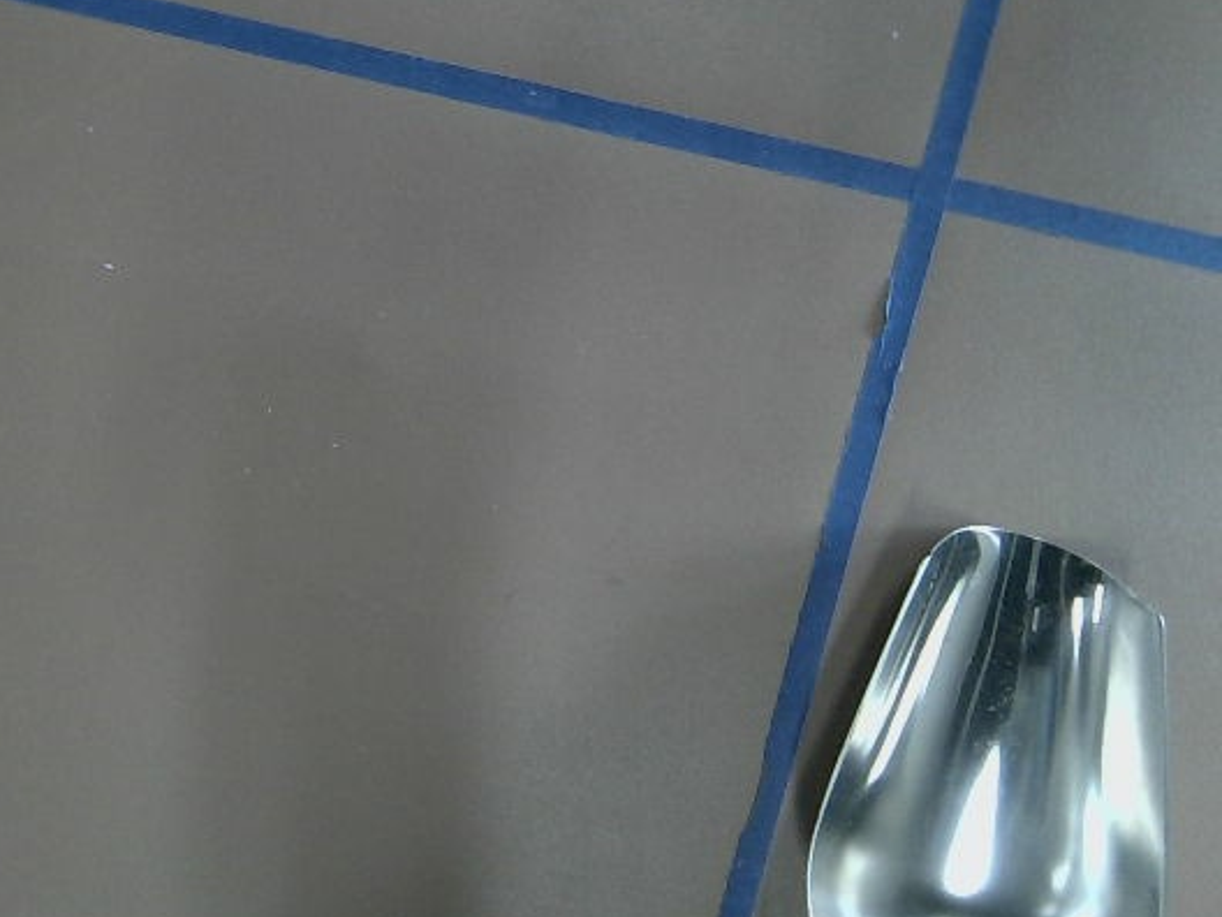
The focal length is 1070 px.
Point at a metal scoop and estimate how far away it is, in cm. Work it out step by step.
Pixel: (987, 871)
Edge pixels: (836, 766), (1165, 766)
Size in the image = 1165 - 836 = 329 px
Actual size ≈ 9.2 cm
Distance from the camera = focal length × actual size / size in the image = 1070 × 9.2 / 329 = 29.9 cm
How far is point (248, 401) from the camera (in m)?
0.34
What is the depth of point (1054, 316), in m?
0.32
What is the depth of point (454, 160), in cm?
32.7
